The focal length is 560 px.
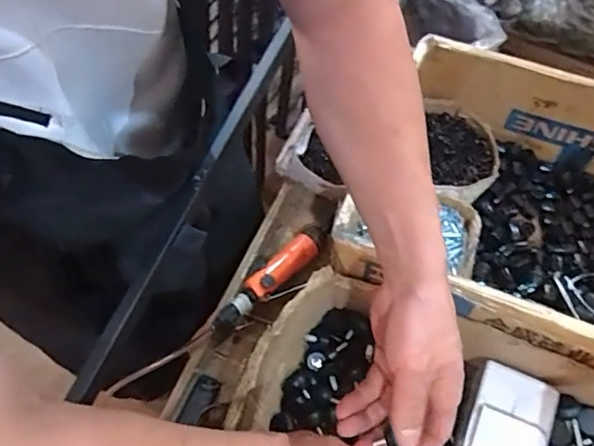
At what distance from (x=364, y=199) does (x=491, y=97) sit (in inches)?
15.59

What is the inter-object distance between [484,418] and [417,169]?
0.321m

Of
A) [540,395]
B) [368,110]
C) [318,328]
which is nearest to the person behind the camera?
[368,110]

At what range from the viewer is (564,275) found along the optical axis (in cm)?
74.3

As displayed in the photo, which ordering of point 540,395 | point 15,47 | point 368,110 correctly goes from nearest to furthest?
point 15,47
point 368,110
point 540,395

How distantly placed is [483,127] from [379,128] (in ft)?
1.311

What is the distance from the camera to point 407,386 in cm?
44.7

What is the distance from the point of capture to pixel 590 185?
82.4cm

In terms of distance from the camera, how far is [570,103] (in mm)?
751

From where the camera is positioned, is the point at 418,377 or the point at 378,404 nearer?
the point at 418,377

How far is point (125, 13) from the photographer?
0.341m

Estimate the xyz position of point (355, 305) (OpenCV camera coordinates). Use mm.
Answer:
(75, 106, 721)

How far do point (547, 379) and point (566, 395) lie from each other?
3.3 cm

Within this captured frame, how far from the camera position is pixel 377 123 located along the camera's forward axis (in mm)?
466

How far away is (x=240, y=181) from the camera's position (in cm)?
89.2

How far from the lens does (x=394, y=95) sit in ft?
1.517

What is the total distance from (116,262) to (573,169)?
26.03 inches

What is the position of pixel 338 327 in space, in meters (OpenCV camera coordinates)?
(0.052, 0.132, 0.712)

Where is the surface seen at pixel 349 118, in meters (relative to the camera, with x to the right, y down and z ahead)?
(0.045, -0.089, 0.474)

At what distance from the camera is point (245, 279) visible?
809mm

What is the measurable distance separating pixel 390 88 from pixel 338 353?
36.8 cm

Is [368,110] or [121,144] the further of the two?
[368,110]

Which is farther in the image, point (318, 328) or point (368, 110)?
point (318, 328)
